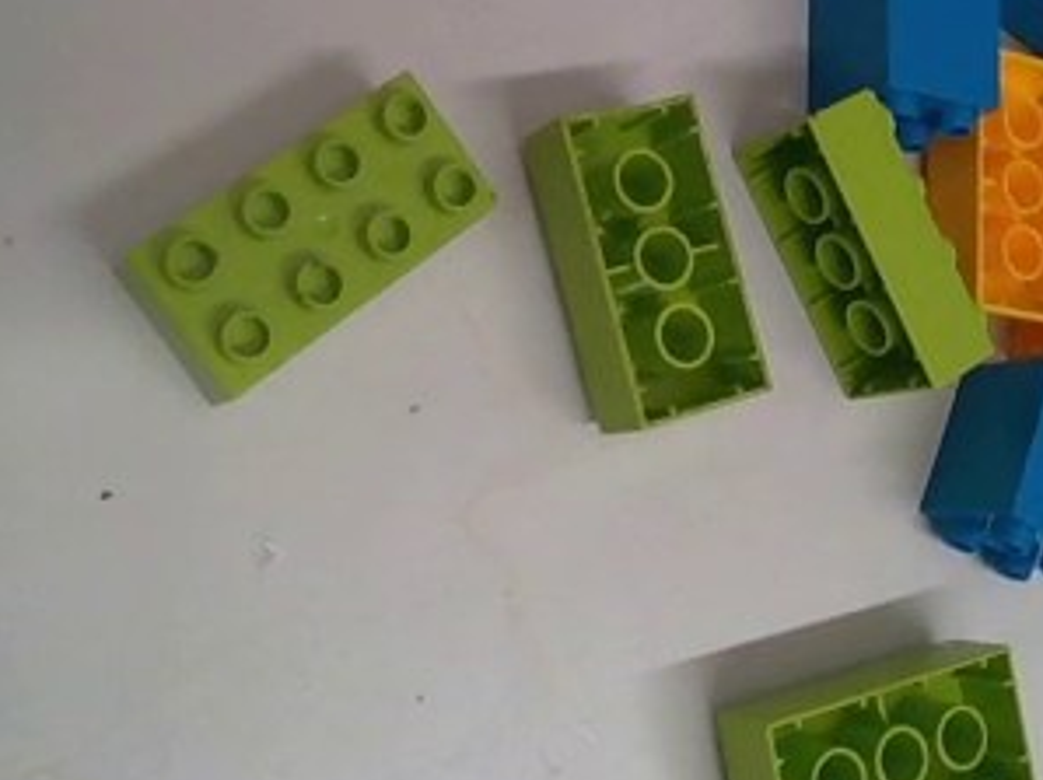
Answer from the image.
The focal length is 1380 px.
As the image shows it, is the small lime-green studded plastic brick @ (337, 218) left or right of the lime green lego @ (834, 187)?
left
With the lime green lego @ (834, 187) as the reference, is the big blue brick @ (1037, 466) to its left or right in the image?
right
As seen in the frame, should the small lime-green studded plastic brick @ (337, 218) be carried up or down to reach the big blue brick @ (1037, 466)?
down
In the photo, compared with the big blue brick @ (1037, 466), is the lime green lego @ (834, 187) down or up?
up
Is the small lime-green studded plastic brick @ (337, 218) narrower than a width of 0.07 metres? Answer yes or no.
yes
